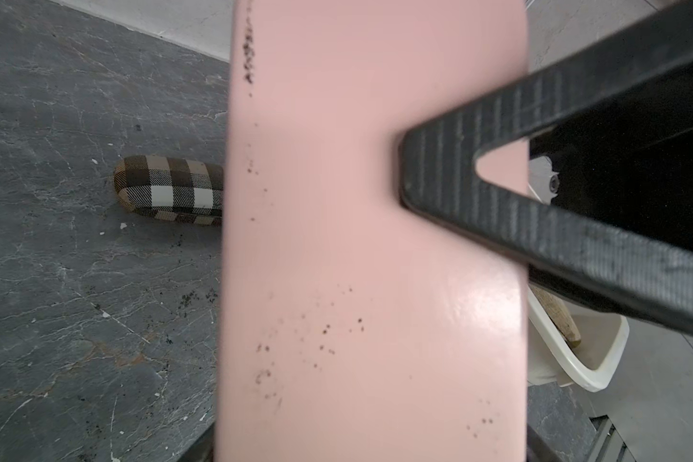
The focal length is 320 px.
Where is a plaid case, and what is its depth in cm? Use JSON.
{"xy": [168, 189], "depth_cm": 28.0}
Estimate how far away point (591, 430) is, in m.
0.55
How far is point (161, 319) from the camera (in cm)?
25.8
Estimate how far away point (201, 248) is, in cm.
31.0
